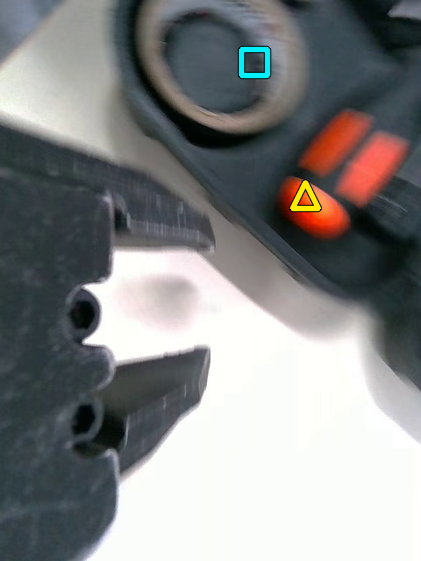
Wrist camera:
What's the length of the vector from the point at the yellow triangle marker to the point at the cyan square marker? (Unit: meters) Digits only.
0.052

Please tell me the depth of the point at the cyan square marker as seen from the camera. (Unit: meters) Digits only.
0.125

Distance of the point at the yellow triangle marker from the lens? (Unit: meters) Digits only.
0.124

